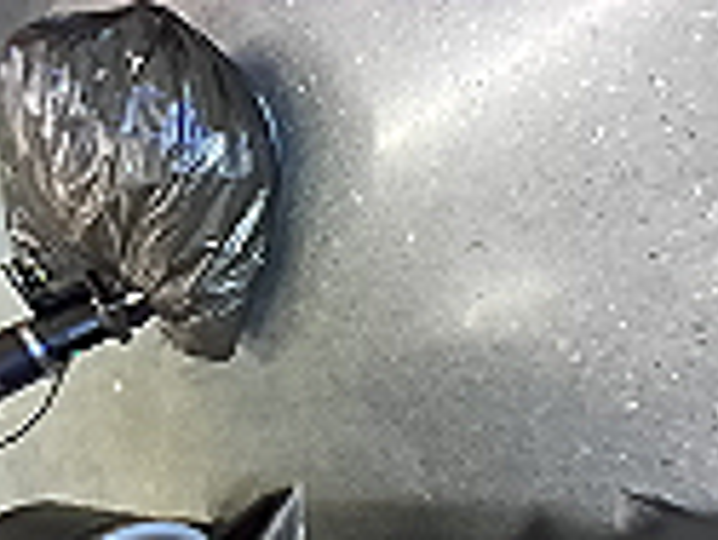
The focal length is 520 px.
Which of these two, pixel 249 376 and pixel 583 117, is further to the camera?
pixel 249 376

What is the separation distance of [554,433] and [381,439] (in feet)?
0.582

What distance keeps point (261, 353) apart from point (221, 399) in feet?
0.372

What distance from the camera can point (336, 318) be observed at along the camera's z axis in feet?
1.732

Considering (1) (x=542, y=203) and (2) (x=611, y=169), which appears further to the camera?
(1) (x=542, y=203)

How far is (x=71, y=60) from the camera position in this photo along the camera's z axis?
17.91 inches

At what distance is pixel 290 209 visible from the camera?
54.8cm

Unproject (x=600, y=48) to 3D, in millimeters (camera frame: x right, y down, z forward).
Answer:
(162, -149, 339)

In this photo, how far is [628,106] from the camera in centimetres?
33.1

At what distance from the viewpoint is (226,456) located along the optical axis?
68.6cm

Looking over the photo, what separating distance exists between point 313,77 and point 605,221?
1.004 feet

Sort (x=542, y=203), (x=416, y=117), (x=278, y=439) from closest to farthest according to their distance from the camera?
(x=542, y=203), (x=416, y=117), (x=278, y=439)

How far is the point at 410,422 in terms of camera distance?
48.3 cm

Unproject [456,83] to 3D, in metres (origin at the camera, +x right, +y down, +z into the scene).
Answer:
(0.079, -0.150, 0.412)

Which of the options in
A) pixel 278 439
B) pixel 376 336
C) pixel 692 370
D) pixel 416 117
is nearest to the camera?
pixel 692 370

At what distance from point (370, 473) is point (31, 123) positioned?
0.448 meters

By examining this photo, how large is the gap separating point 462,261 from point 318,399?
236 millimetres

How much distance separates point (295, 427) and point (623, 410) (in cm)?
35.6

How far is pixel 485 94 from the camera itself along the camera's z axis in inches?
15.62

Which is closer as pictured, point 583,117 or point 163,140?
point 583,117

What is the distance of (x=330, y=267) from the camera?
0.523m

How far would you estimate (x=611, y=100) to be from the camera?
0.338m

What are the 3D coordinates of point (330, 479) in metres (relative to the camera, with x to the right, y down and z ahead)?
(-0.030, 0.227, 0.565)
